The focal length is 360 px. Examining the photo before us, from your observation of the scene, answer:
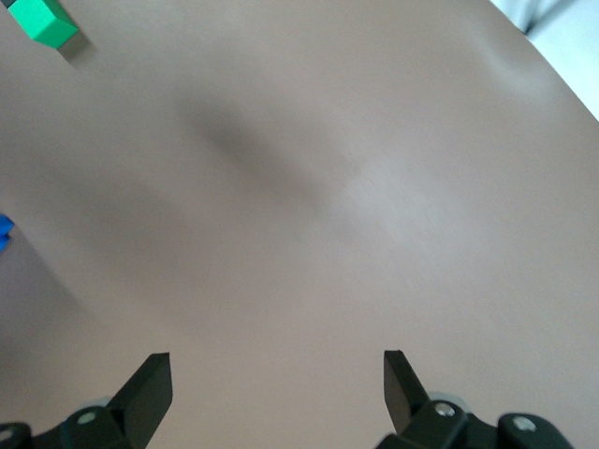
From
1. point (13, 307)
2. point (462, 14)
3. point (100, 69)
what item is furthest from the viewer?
point (13, 307)

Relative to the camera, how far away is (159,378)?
137mm

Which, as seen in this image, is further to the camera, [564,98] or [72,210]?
[72,210]

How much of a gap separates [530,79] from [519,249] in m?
0.184

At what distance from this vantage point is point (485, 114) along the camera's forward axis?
38.5cm

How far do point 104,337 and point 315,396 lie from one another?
28.3cm

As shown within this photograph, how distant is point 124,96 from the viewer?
0.407 meters

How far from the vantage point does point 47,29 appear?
36.5 centimetres

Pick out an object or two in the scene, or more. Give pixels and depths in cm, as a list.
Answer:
- green cube [42, 21]: 36.0 cm

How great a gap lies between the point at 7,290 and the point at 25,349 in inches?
3.26

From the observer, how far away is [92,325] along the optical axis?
1.516ft

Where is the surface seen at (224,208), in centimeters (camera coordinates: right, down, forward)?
(-9.1, -2.1, 42.3)

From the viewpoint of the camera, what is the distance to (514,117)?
15.09 inches

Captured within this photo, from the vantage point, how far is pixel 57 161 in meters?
0.425

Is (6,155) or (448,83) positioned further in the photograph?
(6,155)

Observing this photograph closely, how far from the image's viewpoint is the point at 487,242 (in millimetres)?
410

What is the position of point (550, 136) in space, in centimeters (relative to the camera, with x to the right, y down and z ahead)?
(26.7, -9.6, 38.4)

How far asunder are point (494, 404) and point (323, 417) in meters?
0.215
